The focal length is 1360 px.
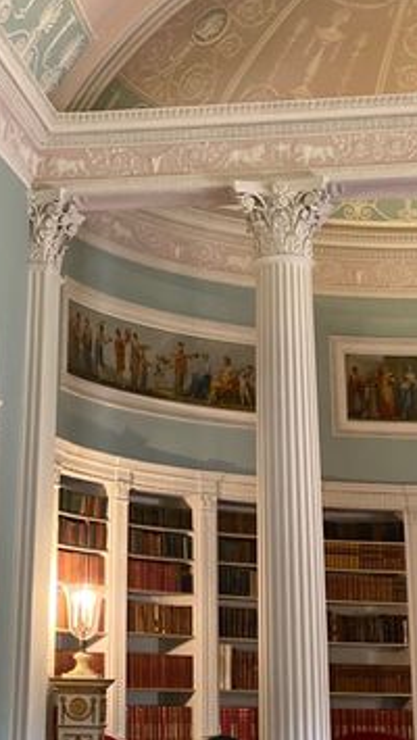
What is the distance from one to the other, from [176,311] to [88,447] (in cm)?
203

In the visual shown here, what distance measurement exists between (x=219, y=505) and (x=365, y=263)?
10.7 ft

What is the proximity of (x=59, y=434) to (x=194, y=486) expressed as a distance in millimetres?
1942

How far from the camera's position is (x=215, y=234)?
14417 mm

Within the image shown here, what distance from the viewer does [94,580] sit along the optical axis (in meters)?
12.8

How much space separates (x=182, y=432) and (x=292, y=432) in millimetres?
3830

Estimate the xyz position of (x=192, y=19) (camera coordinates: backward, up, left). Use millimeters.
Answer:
(-12918, 3376, 143)

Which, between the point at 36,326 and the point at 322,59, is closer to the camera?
the point at 36,326

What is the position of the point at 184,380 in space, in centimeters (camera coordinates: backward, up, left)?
(-1421, -10, 25)

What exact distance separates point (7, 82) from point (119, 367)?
422 cm

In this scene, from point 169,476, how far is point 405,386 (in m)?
3.08

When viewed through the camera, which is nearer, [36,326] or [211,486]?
[36,326]

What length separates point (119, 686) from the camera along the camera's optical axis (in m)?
12.8

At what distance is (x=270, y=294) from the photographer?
1057 cm

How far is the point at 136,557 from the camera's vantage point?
13.3m

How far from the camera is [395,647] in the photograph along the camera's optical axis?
14.6 m

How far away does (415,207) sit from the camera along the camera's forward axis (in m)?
15.0

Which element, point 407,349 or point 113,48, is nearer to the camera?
point 113,48

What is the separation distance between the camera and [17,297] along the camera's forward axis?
1062 cm

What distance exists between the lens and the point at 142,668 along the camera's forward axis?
1317cm

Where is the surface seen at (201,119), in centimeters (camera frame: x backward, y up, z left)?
(-1067, 198, 5)
